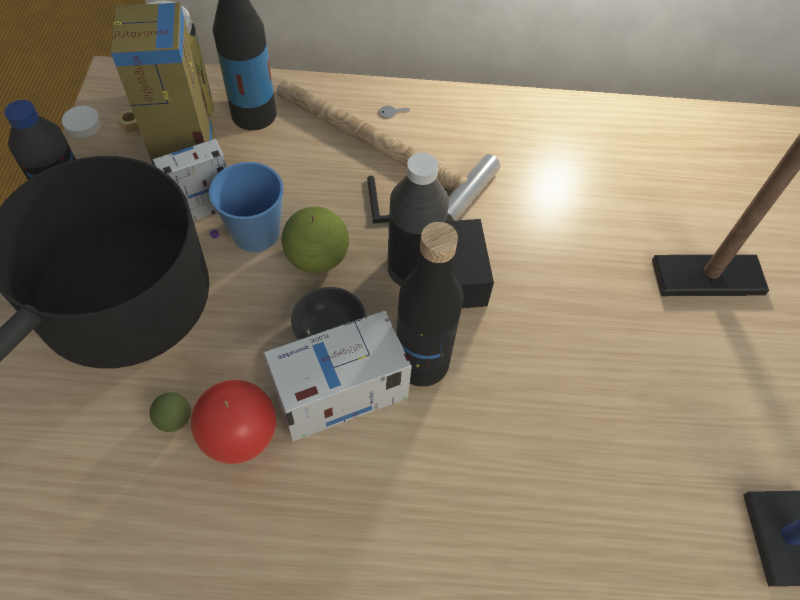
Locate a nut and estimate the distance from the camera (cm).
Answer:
(125, 118), 95.8 cm

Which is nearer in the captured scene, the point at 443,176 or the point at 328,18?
the point at 443,176

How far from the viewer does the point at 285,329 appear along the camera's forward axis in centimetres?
81.2

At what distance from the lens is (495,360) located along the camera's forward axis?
2.630 ft

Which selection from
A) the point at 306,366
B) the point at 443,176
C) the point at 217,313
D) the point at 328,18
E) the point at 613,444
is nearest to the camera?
the point at 306,366

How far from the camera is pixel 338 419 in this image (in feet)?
2.443

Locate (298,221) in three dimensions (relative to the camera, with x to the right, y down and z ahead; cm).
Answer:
(-11.2, -8.6, 80.5)

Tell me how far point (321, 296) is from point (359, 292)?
0.048m

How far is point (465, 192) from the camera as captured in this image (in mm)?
889

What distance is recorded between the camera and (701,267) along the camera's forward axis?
2.814 ft

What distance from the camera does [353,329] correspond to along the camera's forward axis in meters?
0.725

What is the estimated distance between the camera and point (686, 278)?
84.9 centimetres

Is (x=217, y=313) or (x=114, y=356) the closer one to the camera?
(x=114, y=356)

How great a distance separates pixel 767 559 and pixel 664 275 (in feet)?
1.048

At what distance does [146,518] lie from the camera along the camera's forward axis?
0.700 meters

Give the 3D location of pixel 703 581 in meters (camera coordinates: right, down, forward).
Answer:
(0.286, 0.265, 0.689)

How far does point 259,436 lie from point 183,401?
0.317 feet

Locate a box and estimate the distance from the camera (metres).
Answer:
(160, 77), 0.783 metres

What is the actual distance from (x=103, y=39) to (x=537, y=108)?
1.721 meters
